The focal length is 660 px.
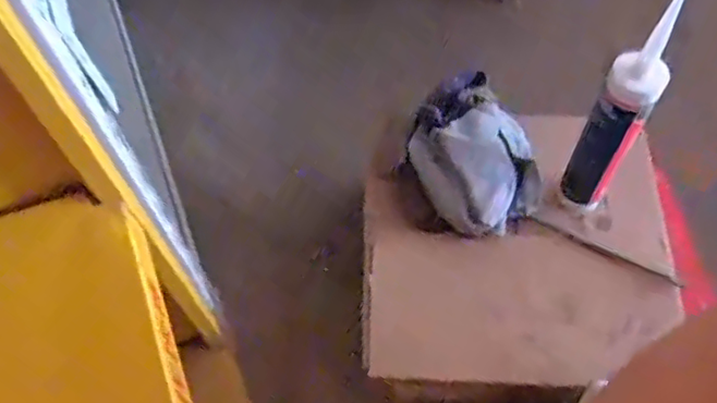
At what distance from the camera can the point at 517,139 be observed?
2.550ft

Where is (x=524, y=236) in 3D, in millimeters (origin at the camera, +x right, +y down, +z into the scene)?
(185, 39, 730)

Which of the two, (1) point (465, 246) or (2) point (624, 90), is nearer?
(2) point (624, 90)

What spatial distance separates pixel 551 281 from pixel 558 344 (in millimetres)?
71

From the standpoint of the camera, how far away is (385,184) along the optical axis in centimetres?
74.7

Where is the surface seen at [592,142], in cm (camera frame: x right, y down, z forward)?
(25.8, -6.6, 72.5)

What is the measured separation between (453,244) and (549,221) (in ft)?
0.392

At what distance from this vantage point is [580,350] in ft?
2.386

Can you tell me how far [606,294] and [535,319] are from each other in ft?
0.265

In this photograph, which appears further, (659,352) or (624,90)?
(659,352)

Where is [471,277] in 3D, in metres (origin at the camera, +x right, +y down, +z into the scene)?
(0.127, 0.085, 0.740)

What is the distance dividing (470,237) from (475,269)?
0.036 metres

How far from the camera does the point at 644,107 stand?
58.6 cm

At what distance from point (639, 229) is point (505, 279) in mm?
164

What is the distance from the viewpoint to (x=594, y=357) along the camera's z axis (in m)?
0.722

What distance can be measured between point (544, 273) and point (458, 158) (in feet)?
0.525

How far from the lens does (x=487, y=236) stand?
2.403ft

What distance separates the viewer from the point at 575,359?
0.729 meters

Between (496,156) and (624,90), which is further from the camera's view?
(496,156)

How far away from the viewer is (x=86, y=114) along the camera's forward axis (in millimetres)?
751

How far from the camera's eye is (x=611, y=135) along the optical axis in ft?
2.337
